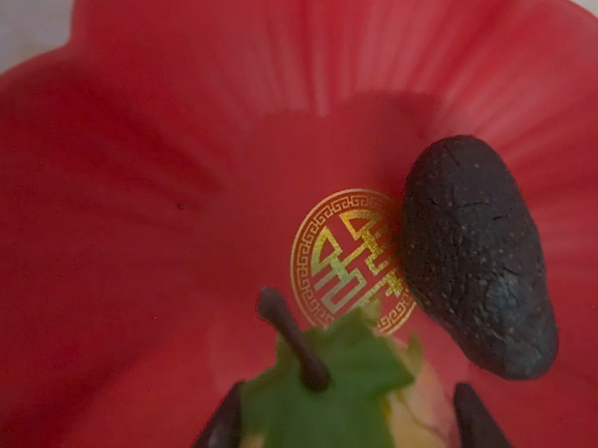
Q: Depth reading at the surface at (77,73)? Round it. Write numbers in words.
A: Five inches.
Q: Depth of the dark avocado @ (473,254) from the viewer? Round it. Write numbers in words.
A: Five inches.
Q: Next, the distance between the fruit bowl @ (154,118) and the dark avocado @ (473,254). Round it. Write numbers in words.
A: Four inches.
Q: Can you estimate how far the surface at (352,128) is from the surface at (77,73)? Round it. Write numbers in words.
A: Four inches.
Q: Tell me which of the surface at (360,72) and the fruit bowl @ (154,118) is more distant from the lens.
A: The surface at (360,72).
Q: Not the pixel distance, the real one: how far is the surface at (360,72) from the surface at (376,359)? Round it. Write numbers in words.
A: Five inches.
